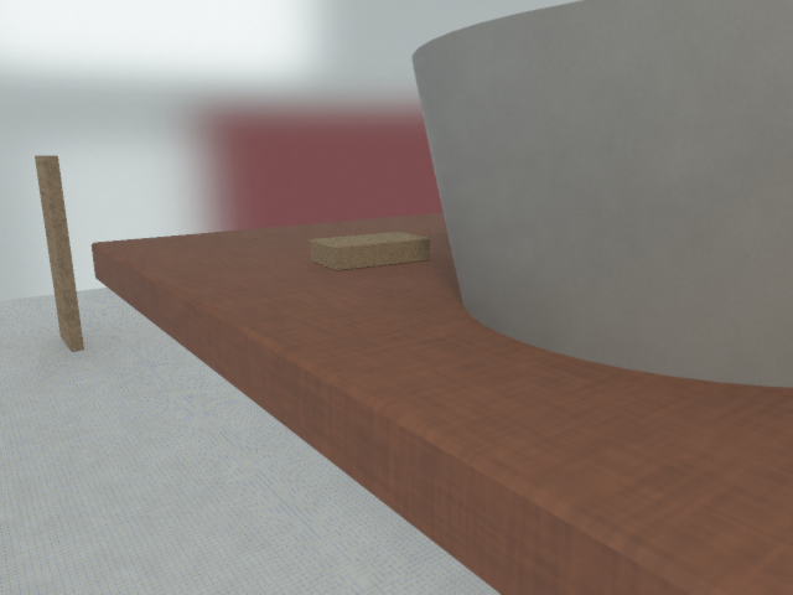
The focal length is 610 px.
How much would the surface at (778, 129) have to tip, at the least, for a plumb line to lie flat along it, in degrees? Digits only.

12

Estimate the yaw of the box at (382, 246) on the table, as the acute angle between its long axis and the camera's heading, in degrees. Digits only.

59

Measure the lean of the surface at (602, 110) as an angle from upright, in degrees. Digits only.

12

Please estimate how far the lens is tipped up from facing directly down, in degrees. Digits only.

77

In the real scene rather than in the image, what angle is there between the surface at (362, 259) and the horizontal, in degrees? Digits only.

90

